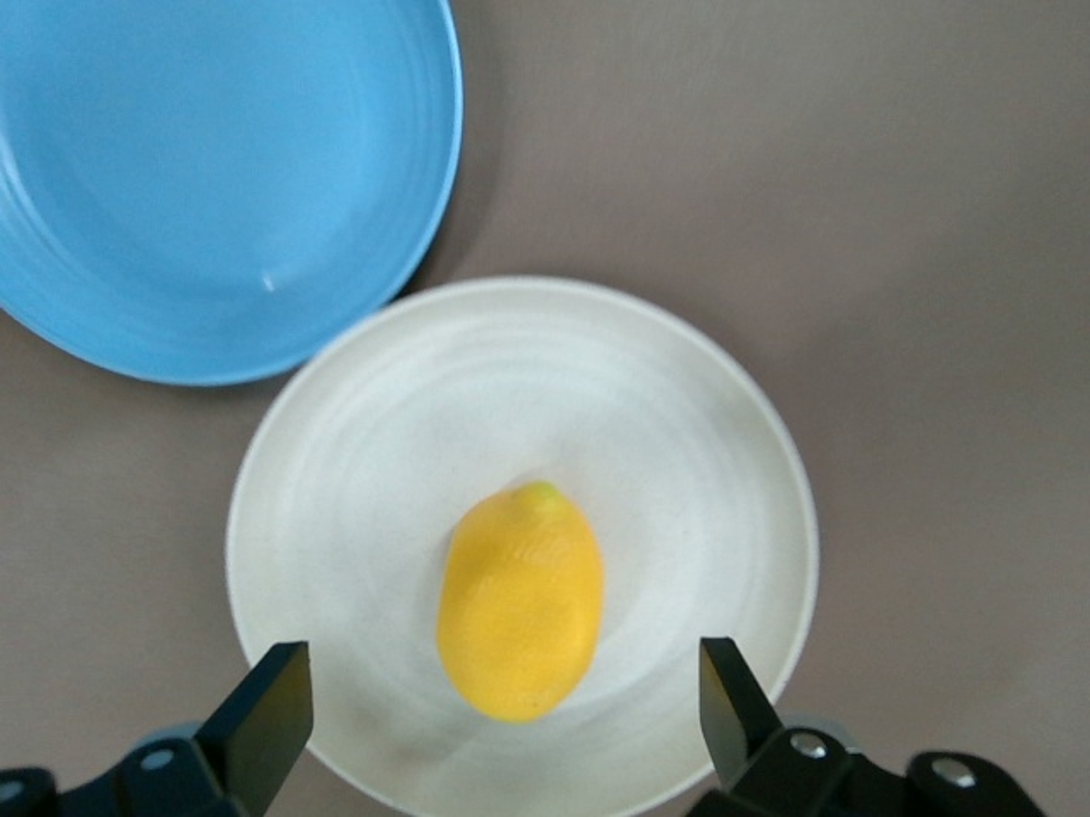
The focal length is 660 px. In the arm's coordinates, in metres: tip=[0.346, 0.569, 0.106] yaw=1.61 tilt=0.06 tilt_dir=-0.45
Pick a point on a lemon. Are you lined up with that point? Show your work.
Lemon: pixel (523, 579)
Where the gripper would land: (519, 565)
Error right in the picture ≈ 0.002 m
Error up in the picture ≈ -0.004 m
Picture right, in the arm's axes = (cos(yaw), sin(yaw)) = (cos(1.61), sin(1.61)) = (-0.039, 0.999)
Picture up, in the arm's axes = (-sin(yaw), cos(yaw)) = (-0.999, -0.039)
Move = error right × picture right + error up × picture up = 0.002 × (-0.039, 0.999) + (-0.004) × (-0.999, -0.039) = (0.004, 0.002) m
Goal = tip + move = (0.346, 0.569) + (0.004, 0.002) = (0.350, 0.571) m
Length of the move = √(0.004² + 0.002²) = 0.004 m
Lined up (within 0.02 m)? 0.004 < 0.02, so yes
